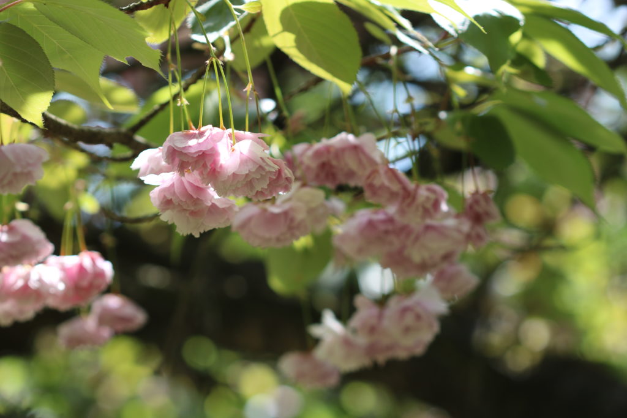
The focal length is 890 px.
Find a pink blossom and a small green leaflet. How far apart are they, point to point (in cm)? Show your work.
Pink blossom: at (189, 204), depth ≈ 39.0 cm
Small green leaflet: at (548, 153), depth ≈ 54.9 cm
Difference in the image plane ≈ 20.2 cm
Depth difference = 54.9 - 39.0 = 15.9 cm
Total distance = √(difference in the image plane² + depth difference²) = √(20.2² + 15.9²) = 25.7 cm
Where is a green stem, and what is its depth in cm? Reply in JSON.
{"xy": [277, 87], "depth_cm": 50.7}
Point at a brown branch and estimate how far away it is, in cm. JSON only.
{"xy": [128, 218], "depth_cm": 55.3}
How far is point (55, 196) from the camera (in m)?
0.71
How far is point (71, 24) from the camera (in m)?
0.39
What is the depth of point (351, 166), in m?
0.48
